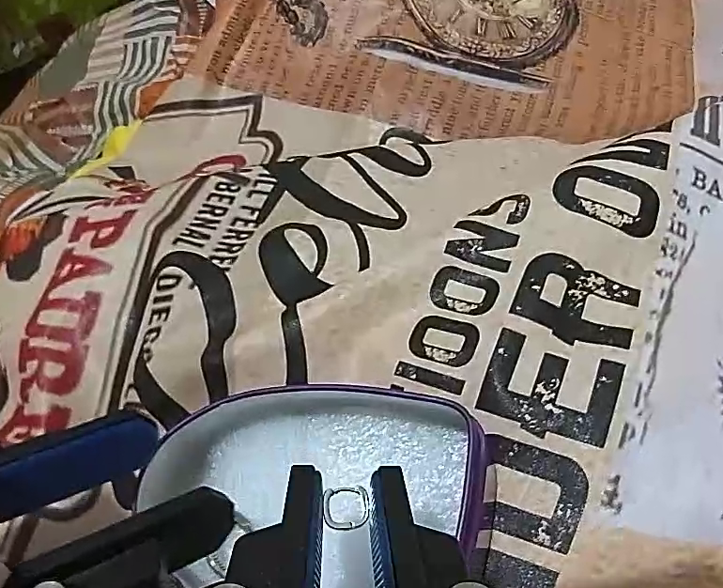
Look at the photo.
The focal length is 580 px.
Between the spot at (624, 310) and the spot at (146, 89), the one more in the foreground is the spot at (624, 310).
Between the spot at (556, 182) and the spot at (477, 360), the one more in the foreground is the spot at (477, 360).
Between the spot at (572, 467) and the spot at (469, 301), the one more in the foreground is the spot at (572, 467).
